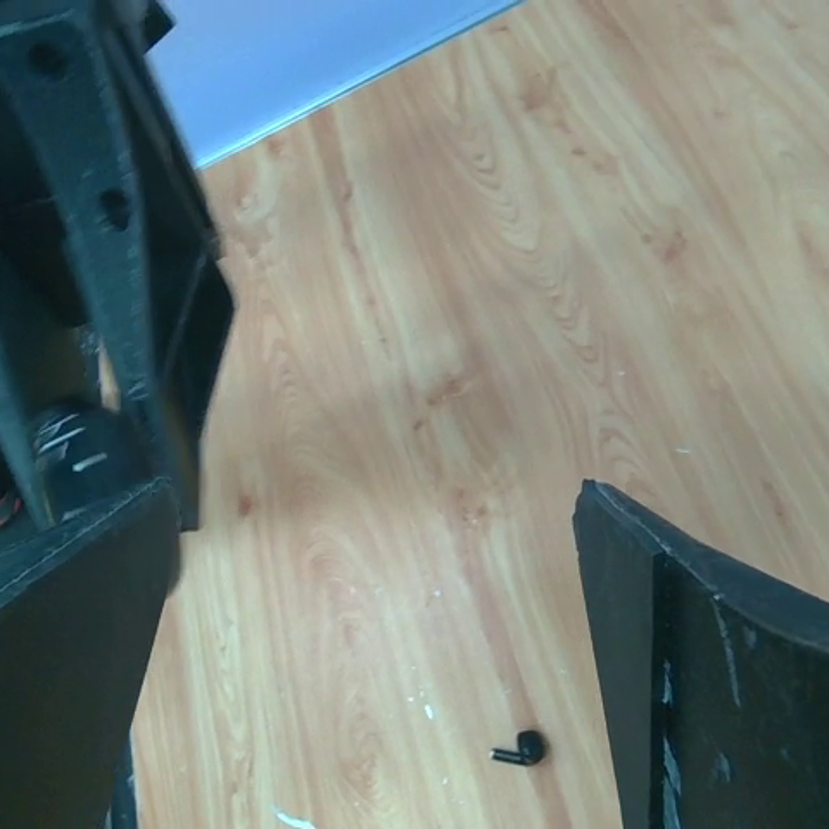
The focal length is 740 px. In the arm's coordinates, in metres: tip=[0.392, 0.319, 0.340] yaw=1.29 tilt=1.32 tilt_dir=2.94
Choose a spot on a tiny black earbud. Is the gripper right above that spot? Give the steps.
Tiny black earbud: at (529, 755)
Going straight down, the gripper lands at: (562, 663)
Error right in the picture ≈ -0.022 m
Error up in the picture ≈ -0.049 m
Picture right, in the arm's axes = (cos(yaw), sin(yaw)) = (cos(1.29), sin(1.29)) = (0.277, 0.961)
Picture up, in the arm's axes = (-sin(yaw), cos(yaw)) = (-0.961, 0.277)
Move = error right * picture right + error up * picture up = -0.022 * (0.277, 0.961) + (-0.049) * (-0.961, 0.277) = (0.041, -0.035) m
Target = tip + move = (0.392, 0.319) + (0.041, -0.035) = (0.433, 0.284) m
Length of the move = sqrt(0.041^2 + (-0.035)^2) = 0.054 m
Lined up (within 0.02 m)? 0.054 >= 0.02, so no
